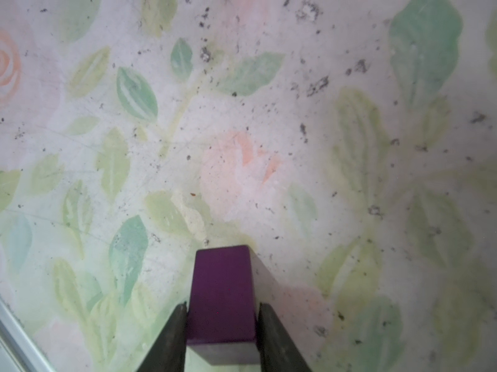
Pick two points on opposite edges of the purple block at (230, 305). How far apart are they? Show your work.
Real size: about 2.8 cm
Edge pixels: (188, 309), (255, 304)
Apparent size = sqrt((255 - 188)^2 + (309 - 304)^2) = 67 px
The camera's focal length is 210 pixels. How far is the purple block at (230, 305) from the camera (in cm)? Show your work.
Distance from the camera = focal length * real size / apparent size = 210 * 2.8 / 67 = 8.8 cm
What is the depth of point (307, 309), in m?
0.10
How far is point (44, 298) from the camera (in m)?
0.13
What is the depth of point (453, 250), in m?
0.10
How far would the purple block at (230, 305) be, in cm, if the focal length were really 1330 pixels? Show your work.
Distance from the camera = focal length * real size / apparent size = 1330 * 2.8 / 67 = 55.6 cm
